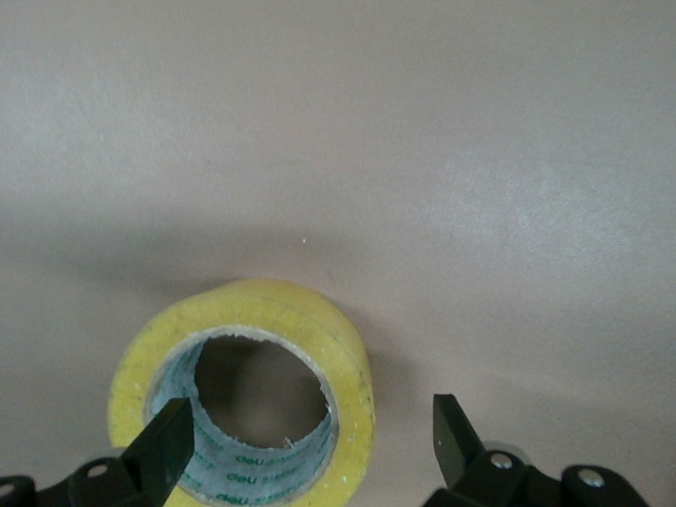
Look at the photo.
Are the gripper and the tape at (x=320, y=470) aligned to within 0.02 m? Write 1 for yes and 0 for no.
0
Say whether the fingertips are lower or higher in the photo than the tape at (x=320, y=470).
higher
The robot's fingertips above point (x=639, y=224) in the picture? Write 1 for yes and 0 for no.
0
